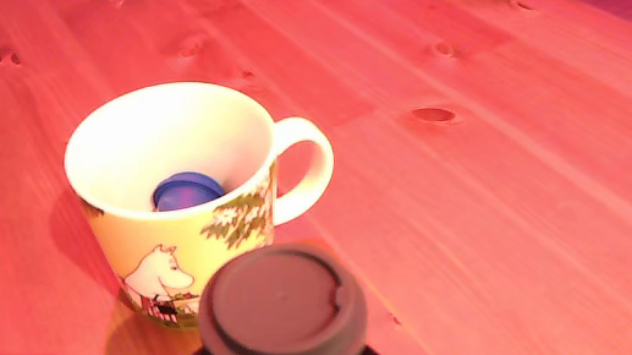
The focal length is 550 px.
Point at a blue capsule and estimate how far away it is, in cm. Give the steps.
Position in the image: (186, 190)
Endpoints: (151, 198), (216, 182)
Span in the image = sqrt((216 - 151)^2 + (198 - 182)^2) = 67 px
True span ≈ 3.1 cm
Depth = focal length * true span / span in the image = 550 * 3.1 / 67 = 25.4 cm
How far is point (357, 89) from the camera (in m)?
0.37
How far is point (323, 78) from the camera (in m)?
0.39
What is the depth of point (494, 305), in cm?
24.9
